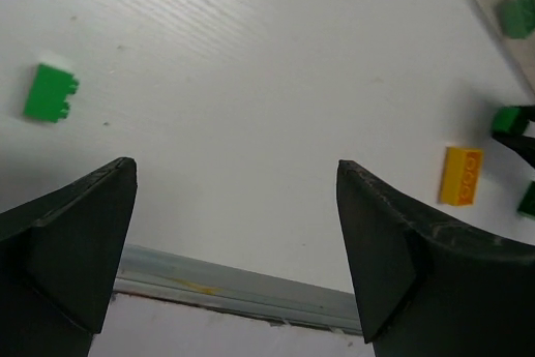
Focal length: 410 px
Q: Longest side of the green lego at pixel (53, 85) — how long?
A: 3.1cm
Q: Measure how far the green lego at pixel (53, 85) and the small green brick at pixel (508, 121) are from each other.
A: 47.8cm
